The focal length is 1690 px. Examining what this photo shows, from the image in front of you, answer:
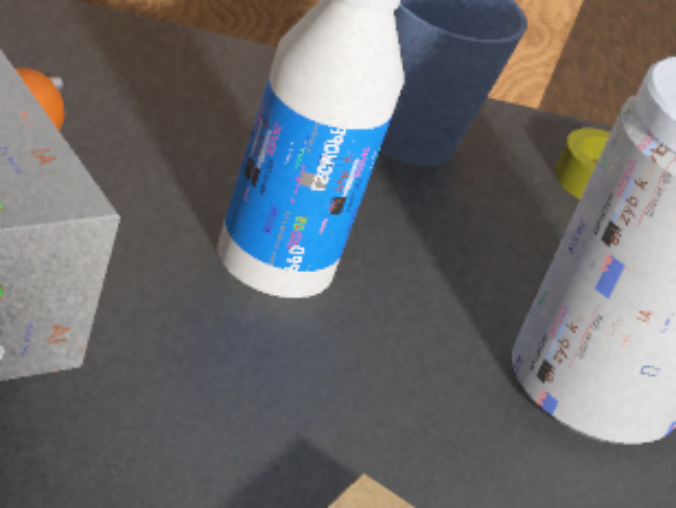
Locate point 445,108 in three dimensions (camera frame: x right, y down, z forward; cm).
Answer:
(5.3, -7.2, 84.5)

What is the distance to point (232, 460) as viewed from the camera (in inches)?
25.86

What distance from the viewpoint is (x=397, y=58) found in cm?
70.2

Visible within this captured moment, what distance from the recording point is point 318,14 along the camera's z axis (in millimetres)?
692

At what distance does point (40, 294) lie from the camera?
2.081 feet

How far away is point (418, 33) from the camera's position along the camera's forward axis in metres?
0.821

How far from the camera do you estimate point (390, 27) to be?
2.275 feet

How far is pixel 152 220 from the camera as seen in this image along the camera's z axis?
2.519ft

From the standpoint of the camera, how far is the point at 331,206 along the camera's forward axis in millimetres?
725
